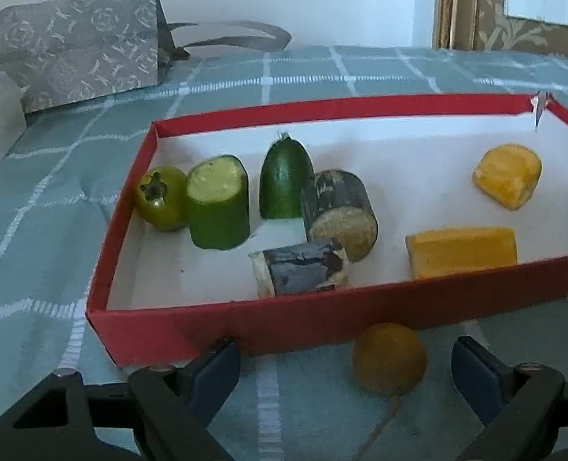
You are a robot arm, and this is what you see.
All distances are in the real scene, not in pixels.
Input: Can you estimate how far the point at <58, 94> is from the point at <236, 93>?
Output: Between the point at <236, 93> and the point at <58, 94>, the distance is 212mm.
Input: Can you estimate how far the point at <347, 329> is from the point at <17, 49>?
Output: Between the point at <17, 49> and the point at <347, 329>, the distance is 492mm.
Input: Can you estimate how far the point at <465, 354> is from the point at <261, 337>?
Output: Between the point at <261, 337> and the point at <465, 354>, the distance is 77mm.
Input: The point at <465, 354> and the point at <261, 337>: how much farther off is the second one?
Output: The point at <261, 337> is farther from the camera than the point at <465, 354> by 44mm.
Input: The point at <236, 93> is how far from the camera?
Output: Relative to the camera, the point at <236, 93> sits at a depth of 440mm.
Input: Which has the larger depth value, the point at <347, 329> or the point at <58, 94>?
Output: Comparing the point at <58, 94> and the point at <347, 329>, the more distant object is the point at <58, 94>.
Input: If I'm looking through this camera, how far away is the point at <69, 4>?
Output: The point at <69, 4> sits 408mm from the camera.
